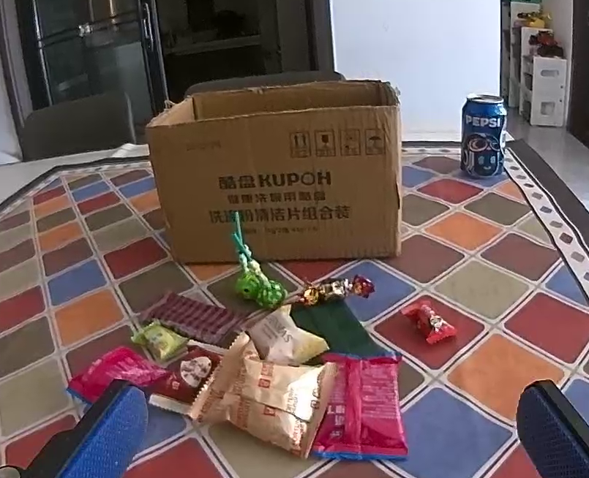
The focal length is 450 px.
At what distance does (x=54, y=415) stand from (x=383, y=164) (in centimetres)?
33.8

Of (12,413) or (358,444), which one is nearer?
(358,444)

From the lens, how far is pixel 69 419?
0.944 ft

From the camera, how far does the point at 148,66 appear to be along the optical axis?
171.7 centimetres

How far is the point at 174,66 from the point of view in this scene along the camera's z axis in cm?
351.5

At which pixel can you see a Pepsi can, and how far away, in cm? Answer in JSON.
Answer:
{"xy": [484, 137], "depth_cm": 55.0}

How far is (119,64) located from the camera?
1768 millimetres

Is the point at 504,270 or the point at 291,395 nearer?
the point at 291,395

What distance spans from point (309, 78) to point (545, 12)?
3560mm

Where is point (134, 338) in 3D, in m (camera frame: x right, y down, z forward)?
(-0.131, 0.080, 0.347)

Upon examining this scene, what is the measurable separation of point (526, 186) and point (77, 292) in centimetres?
56.6

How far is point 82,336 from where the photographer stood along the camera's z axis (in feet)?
1.226

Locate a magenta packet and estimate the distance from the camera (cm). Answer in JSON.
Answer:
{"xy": [361, 407], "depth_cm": 25.8}

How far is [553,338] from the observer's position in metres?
0.301

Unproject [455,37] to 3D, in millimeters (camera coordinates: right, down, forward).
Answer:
(543, -702, 1379)

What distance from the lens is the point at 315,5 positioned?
4.616ft

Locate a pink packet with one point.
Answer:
(114, 372)

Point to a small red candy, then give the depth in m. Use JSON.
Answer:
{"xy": [429, 321], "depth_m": 0.323}

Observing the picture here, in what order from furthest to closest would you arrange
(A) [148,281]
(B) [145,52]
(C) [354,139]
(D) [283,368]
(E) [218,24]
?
1. (E) [218,24]
2. (B) [145,52]
3. (A) [148,281]
4. (C) [354,139]
5. (D) [283,368]

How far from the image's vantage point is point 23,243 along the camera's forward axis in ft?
1.860

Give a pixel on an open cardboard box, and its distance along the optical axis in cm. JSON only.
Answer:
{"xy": [279, 177], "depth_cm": 39.7}

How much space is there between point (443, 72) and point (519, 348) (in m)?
1.376
